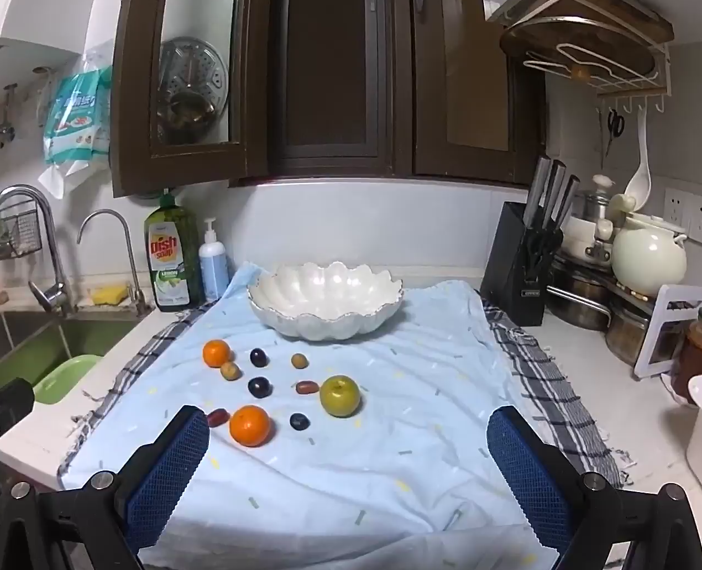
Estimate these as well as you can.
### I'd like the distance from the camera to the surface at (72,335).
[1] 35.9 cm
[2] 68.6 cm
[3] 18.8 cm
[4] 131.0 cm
2

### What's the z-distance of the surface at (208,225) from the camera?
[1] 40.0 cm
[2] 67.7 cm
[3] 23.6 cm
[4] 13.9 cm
2

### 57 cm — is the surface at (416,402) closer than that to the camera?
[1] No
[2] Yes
2

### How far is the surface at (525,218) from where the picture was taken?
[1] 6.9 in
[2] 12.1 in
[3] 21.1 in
3

